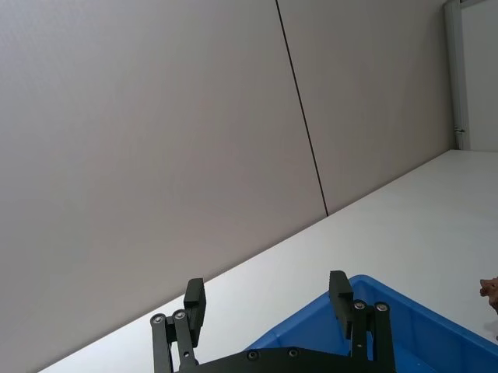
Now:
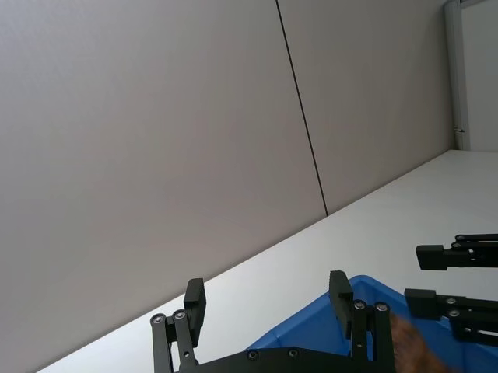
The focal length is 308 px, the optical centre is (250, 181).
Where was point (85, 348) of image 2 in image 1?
[86, 348]
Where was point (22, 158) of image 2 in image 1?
[23, 159]
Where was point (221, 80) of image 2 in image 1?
[221, 80]
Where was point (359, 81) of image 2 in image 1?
[359, 81]
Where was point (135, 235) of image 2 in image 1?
[135, 235]
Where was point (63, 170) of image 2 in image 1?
[64, 170]
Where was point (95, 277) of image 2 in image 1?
[95, 277]
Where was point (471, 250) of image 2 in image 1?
moved
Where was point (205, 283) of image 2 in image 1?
[206, 283]
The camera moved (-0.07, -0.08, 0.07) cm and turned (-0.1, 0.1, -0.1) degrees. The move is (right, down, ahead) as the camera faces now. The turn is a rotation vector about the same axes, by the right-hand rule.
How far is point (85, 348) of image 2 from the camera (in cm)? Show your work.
In image 1: (86, 348)
Lens distortion: small
Corrected for the turn = (86, 348) rotated by (0.1, -0.1, 0.1) degrees = (85, 347)
Shift in y = 347 - 348 = -1 px, too small to triangulate
Depth ≈ 43.8 cm
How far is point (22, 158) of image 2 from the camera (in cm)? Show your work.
In image 1: (23, 159)
Lens distortion: small
Corrected for the turn = (23, 159) rotated by (0.1, -0.1, 0.1) degrees = (22, 158)
Shift in x = 22 - 22 = 0 px, too small to triangulate
Depth ≈ 39.3 cm
